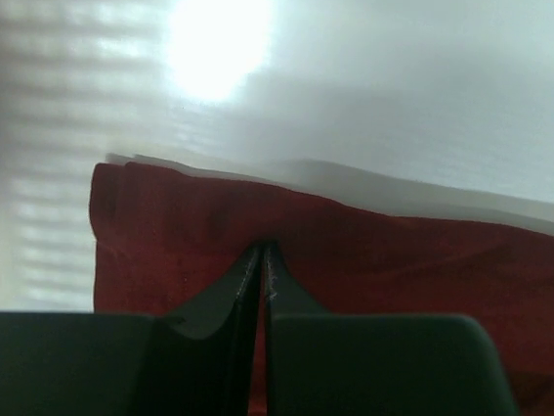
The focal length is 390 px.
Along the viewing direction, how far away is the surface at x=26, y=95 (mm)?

131 millimeters.

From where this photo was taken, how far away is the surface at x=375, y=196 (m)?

0.14 meters.

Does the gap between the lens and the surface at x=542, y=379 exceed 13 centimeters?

Yes.

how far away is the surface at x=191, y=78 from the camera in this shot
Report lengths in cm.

13 centimeters.

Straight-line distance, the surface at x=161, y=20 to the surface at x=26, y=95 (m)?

0.06 meters.

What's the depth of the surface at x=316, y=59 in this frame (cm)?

12 centimeters.

